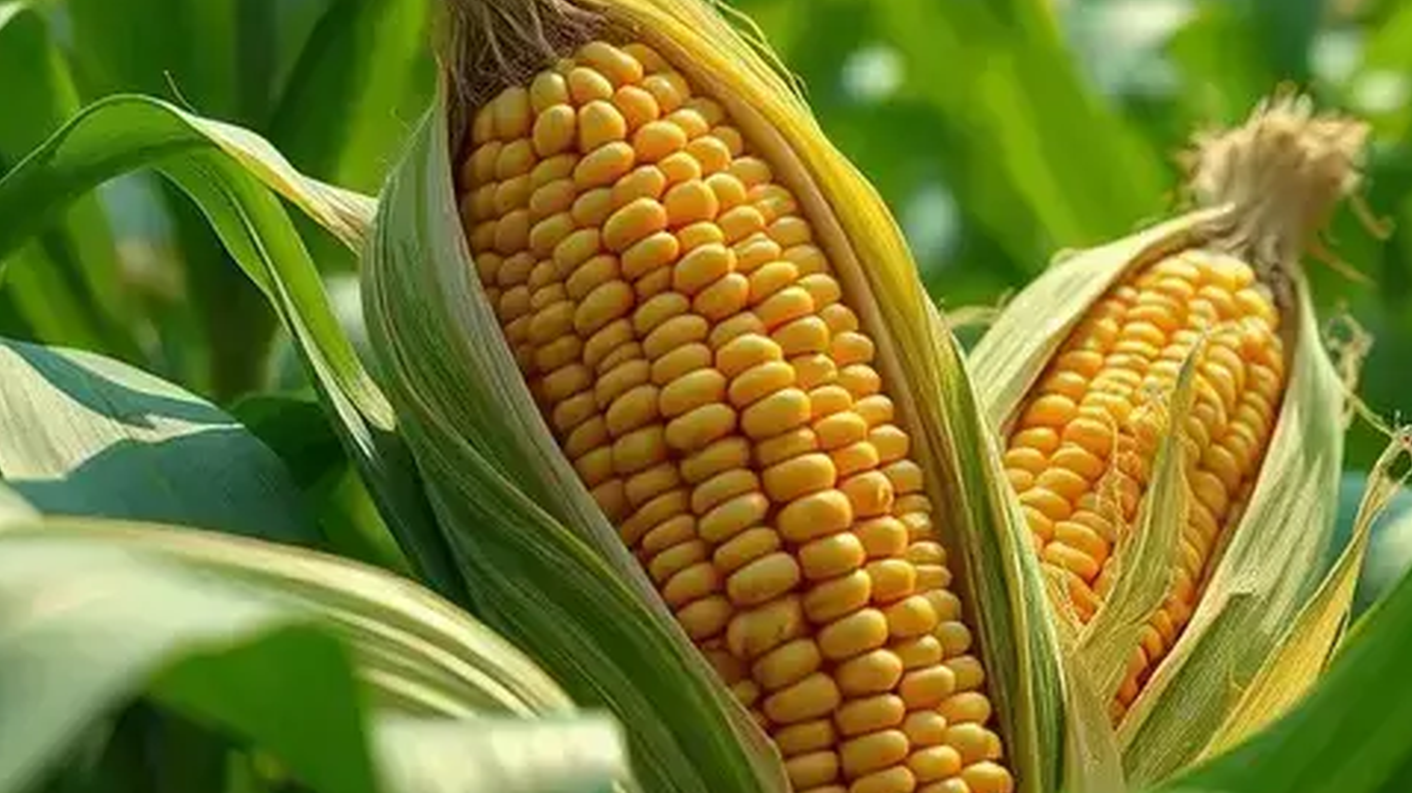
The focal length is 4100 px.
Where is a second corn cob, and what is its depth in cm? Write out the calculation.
Location: (1168, 340)
Edge pixels: (1074, 611), (1304, 104)
Size in pixels = √((1304 - 1074)² + (611 - 104)²) = 557 px
Actual size ≈ 11.0 cm
Distance = focal length · actual size / size in pixels = 4100 · 11.0 / 557 = 81.0 cm
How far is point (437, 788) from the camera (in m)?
0.604
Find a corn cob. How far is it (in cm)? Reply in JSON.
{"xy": [694, 369], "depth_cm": 71.8}
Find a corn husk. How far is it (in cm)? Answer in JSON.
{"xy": [623, 605], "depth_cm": 70.6}
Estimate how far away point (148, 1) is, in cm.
102.7
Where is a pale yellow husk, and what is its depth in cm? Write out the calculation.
Location: (1263, 549)
Edge pixels: (1127, 237), (1263, 720)
Size in pixels = √((1263 - 1127)² + (720 - 237)²) = 502 px
Actual size ≈ 9.6 cm
Distance = focal length · actual size / size in pixels = 4100 · 9.6 / 502 = 78.4 cm
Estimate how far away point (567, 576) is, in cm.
71.1
